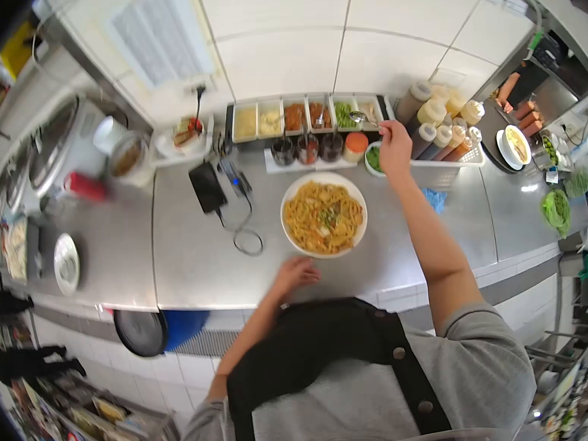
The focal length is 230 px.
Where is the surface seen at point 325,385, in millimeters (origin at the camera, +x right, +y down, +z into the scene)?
(30, 172, 197)

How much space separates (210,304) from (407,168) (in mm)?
635

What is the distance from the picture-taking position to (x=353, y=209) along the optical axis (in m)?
0.62

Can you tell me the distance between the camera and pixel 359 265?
2.623 feet

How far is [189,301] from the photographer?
2.058 ft

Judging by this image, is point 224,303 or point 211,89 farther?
point 224,303

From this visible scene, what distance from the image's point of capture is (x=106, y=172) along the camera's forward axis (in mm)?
620

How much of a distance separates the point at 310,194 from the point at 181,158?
1.358 ft

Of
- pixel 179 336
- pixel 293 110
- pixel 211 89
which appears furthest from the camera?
pixel 179 336

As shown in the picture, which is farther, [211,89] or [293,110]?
[293,110]

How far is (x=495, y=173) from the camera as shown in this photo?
2.353 feet

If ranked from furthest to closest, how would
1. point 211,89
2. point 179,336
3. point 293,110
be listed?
point 179,336 > point 293,110 > point 211,89

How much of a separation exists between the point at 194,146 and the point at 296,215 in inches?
14.62

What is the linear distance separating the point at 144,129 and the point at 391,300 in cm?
163.0

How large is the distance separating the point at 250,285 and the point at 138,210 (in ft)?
1.51

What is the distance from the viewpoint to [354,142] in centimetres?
61.2

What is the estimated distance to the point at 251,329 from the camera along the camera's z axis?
1.420 feet

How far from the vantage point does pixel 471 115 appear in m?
0.52

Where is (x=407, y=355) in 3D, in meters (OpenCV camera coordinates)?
(0.121, 0.147, 0.199)

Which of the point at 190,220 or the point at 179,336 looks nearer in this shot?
the point at 190,220

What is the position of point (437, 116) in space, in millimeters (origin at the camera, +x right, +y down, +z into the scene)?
(383, -290, 496)

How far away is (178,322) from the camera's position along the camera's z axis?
0.94 metres

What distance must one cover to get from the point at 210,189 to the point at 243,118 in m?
0.24
